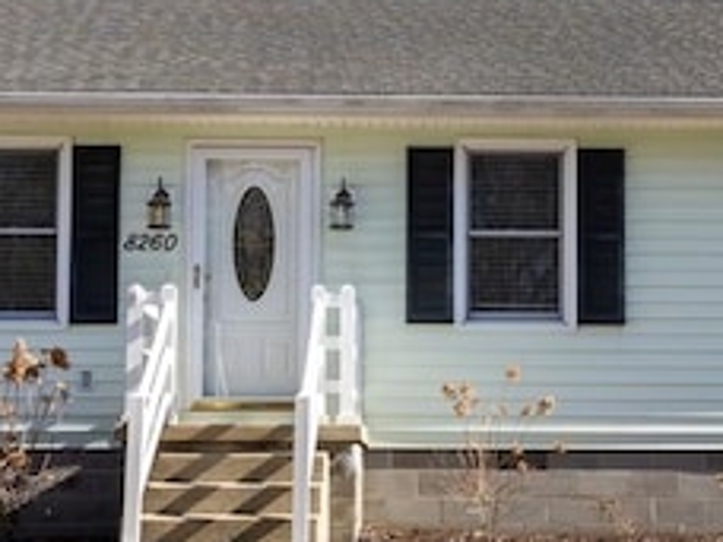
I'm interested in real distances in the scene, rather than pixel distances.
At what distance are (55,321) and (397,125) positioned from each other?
118 inches

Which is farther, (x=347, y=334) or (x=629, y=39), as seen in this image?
(x=629, y=39)

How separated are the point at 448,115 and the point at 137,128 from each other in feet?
7.80

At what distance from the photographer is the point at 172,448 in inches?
343

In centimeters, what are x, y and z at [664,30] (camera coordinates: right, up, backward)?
(275, 217, -1111)

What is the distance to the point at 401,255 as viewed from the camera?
9.50 meters

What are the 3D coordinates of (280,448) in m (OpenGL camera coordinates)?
(-0.56, -1.26, -8.64)

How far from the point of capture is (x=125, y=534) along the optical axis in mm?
7737

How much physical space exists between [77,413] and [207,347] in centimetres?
109

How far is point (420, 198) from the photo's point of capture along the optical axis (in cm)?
945

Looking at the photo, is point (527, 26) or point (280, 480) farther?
point (527, 26)

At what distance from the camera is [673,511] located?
919 centimetres

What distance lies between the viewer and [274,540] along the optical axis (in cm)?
786

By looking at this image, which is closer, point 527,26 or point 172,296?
point 172,296

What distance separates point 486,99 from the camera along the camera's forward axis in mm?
9254

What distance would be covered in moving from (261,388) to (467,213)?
6.86ft

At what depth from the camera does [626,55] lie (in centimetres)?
1029

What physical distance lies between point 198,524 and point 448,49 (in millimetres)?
4728

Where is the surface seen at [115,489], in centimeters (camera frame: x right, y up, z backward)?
(-182, -164, -919)

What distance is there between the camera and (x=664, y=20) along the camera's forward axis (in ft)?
37.5

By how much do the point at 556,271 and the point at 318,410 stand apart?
2.28 metres
